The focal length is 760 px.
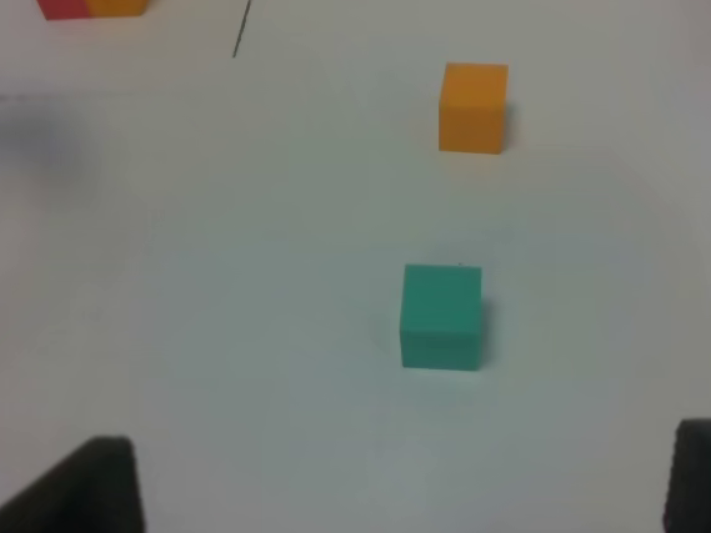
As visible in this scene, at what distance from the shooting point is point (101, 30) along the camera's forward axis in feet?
2.041

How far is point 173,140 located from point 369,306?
0.659 ft

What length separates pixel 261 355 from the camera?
1.394 ft

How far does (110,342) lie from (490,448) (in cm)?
22.0

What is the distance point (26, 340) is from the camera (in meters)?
0.442

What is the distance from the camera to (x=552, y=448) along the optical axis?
0.379m

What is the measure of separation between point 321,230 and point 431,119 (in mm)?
122

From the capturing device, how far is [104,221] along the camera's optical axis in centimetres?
49.5

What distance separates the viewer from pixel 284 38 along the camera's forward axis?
1.970 feet

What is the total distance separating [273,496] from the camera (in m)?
0.375

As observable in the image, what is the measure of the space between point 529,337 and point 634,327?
57mm

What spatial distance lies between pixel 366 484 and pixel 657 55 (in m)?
0.382

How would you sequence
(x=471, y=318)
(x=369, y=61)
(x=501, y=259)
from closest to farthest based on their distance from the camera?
(x=471, y=318) → (x=501, y=259) → (x=369, y=61)

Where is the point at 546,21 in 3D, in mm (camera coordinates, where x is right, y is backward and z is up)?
(147, -589, 188)

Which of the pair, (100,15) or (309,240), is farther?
(100,15)

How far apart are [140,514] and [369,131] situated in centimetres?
43.1

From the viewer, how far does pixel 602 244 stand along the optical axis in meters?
0.453

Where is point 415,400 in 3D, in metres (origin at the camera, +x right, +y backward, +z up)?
(0.032, -0.400, -0.071)

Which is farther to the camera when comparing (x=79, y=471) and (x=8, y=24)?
(x=8, y=24)

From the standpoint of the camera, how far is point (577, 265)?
446mm

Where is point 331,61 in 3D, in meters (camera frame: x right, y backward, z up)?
(-0.018, -0.578, 0.154)

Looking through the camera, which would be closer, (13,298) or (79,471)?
(79,471)

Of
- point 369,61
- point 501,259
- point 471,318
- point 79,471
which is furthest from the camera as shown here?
point 369,61
